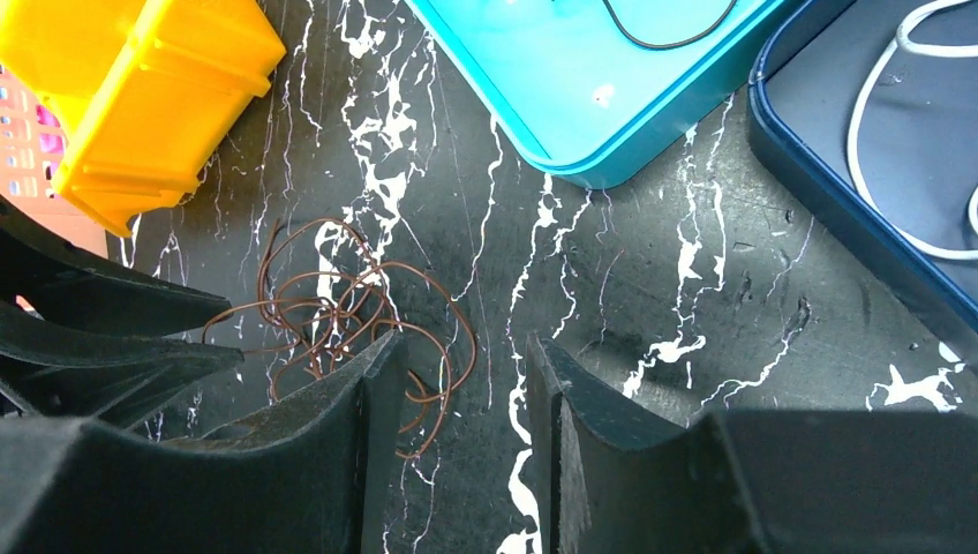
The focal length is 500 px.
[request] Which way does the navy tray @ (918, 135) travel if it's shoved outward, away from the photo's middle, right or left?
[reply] right
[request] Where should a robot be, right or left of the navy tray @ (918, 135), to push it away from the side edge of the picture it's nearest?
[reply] right
